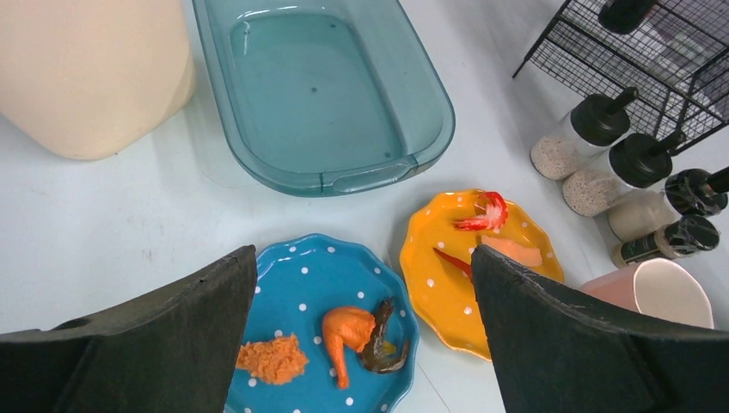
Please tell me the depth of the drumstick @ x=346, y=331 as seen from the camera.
Roughly 34.5 centimeters
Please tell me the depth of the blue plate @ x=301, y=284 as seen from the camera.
Roughly 37.8 centimeters
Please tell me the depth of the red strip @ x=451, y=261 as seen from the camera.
Roughly 41.0 centimeters
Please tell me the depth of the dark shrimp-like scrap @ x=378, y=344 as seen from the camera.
Roughly 35.8 centimeters
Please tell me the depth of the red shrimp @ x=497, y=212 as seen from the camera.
Roughly 44.5 centimeters
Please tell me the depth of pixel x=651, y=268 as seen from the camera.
Roughly 35.8 centimeters
